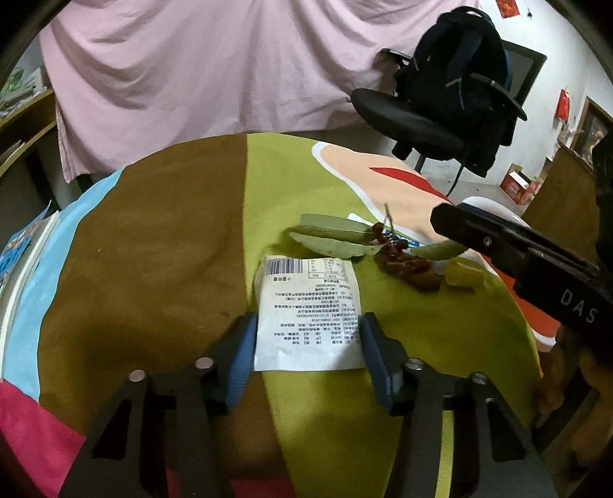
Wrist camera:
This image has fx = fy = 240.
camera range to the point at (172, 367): 8.2 cm
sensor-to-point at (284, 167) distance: 18.2 cm
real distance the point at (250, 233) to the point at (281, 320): 6.0 cm
